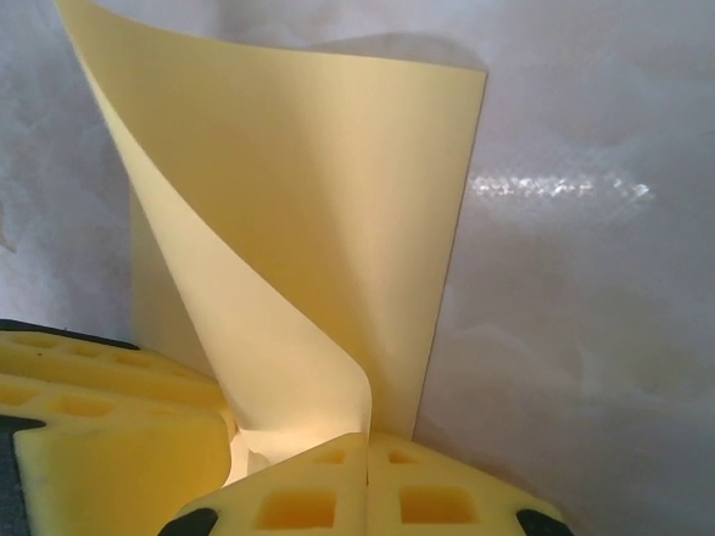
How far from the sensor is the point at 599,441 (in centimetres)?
7.2

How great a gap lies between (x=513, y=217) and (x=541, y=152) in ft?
0.03

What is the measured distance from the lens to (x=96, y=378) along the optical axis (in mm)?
107

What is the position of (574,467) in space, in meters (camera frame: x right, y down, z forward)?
(0.035, 0.032, 0.075)

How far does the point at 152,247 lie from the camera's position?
130mm

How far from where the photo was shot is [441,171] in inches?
3.06

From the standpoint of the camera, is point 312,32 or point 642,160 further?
point 312,32

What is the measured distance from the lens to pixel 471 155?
0.07m

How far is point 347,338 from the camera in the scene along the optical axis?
0.09 metres

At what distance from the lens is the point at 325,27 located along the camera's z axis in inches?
3.38

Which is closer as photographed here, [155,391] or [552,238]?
[552,238]

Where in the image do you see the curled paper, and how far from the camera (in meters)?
(306, 199), 0.090 meters

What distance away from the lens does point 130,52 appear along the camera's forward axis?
0.10 metres

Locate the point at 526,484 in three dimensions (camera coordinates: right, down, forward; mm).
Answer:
(29, 37, 80)

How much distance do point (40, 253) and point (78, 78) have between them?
0.07m

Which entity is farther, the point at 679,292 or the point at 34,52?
the point at 34,52

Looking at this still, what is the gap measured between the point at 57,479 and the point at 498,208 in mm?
81

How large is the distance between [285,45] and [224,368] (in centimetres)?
6.9
